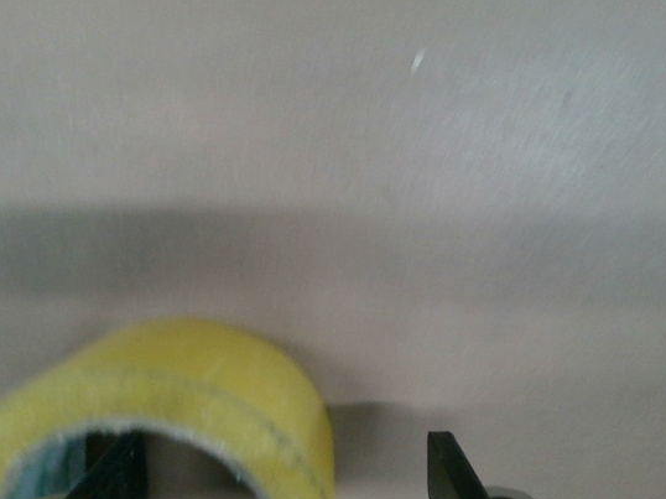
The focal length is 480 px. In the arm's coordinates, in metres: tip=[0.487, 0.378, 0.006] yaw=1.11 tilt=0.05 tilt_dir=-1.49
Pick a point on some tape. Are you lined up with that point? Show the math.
Tape: pixel (206, 390)
Spot straight below the gripper: (287, 442)
Gap right in the image ≈ -0.015 m
Gap up in the image ≈ 0.036 m
Image right, in the arm's axes = (cos(yaw), sin(yaw)) = (cos(1.11), sin(1.11)) = (0.445, 0.896)
Image up, in the arm's axes = (-sin(yaw), cos(yaw)) = (-0.896, 0.445)
Move = gap right × image right + gap up × image up = -0.015 × (0.445, 0.896) + 0.036 × (-0.896, 0.445) = (-0.039, 0.003) m
Target = tip + move = (0.487, 0.378) + (-0.039, 0.003) = (0.448, 0.381) m
Length of the move = √((-0.039)² + 0.003²) = 0.039 m
Lined up (within 0.02 m)? 0.039 ≥ 0.02, so no
